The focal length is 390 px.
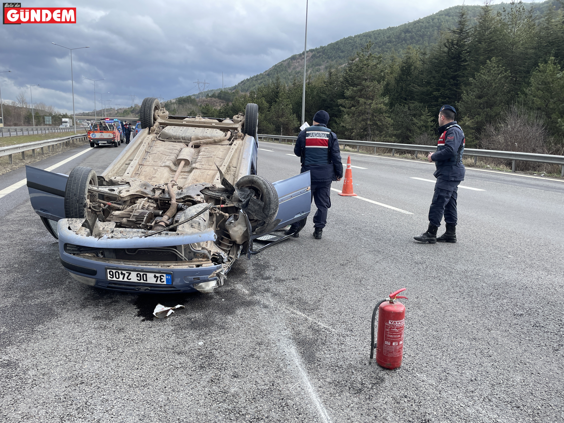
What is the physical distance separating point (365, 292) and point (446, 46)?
5051 centimetres

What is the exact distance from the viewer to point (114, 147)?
2841 cm

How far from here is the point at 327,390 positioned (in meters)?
2.56

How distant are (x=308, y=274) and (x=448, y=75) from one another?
49071 millimetres

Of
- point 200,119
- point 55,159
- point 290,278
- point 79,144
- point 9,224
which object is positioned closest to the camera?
point 290,278

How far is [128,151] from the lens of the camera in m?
6.20

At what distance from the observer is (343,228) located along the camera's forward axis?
6.76 meters

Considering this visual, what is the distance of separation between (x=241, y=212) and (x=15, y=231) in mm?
4034

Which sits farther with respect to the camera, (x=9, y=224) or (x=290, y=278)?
(x=9, y=224)

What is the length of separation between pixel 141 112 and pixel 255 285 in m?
4.51

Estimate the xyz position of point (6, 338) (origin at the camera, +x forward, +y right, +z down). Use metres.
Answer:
(3.11, -2.17, 1.00)

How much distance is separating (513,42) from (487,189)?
4365cm

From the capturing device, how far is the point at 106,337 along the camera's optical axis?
318 centimetres

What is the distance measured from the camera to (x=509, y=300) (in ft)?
13.0

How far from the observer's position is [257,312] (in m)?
3.65

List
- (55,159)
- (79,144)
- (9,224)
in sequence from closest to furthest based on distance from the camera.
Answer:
1. (9,224)
2. (55,159)
3. (79,144)

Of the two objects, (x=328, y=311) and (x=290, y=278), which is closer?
(x=328, y=311)

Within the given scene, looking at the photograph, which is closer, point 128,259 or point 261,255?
point 128,259

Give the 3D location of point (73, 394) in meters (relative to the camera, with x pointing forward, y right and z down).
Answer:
(2.49, -1.31, 1.15)

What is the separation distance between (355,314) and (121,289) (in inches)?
84.5

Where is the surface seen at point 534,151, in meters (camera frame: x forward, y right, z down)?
(17.28, 11.04, -2.64)

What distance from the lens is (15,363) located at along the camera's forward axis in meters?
2.79

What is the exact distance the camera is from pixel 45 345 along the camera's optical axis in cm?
303
